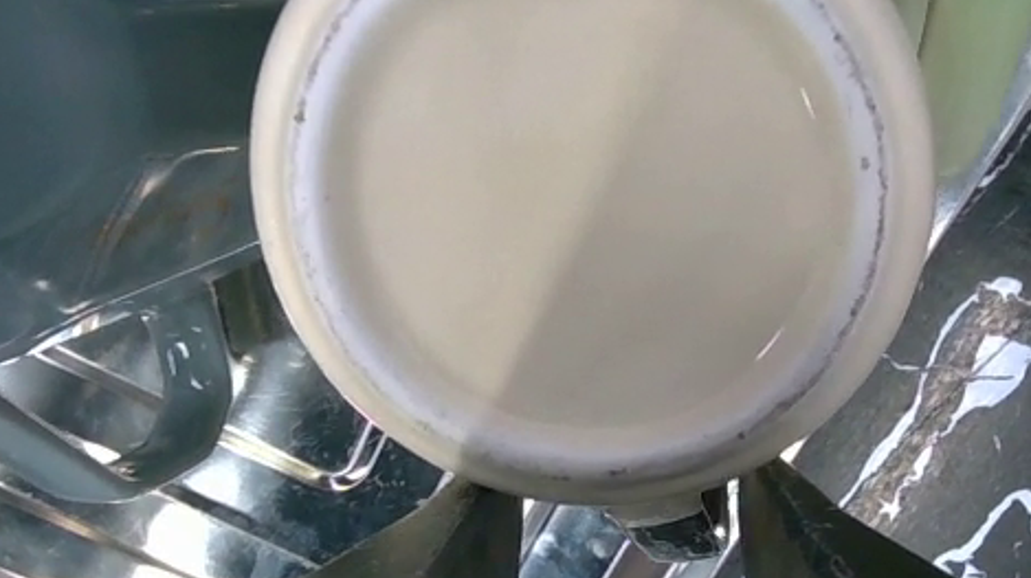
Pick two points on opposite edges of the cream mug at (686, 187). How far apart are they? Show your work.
Physical size: about 7.9 cm
Opposite edges: (263, 72), (925, 253)
Apparent size = sqrt((925 - 263)^2 + (253 - 72)^2) = 686 px
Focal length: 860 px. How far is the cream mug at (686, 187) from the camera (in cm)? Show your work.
Distance = focal length * physical size / apparent size = 860 * 7.9 / 686 = 9.9 cm
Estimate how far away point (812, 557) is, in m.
0.091
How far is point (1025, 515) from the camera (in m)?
0.208
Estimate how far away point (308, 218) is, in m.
0.100
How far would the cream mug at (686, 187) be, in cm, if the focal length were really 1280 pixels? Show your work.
Distance = focal length * physical size / apparent size = 1280 * 7.9 / 686 = 14.7 cm
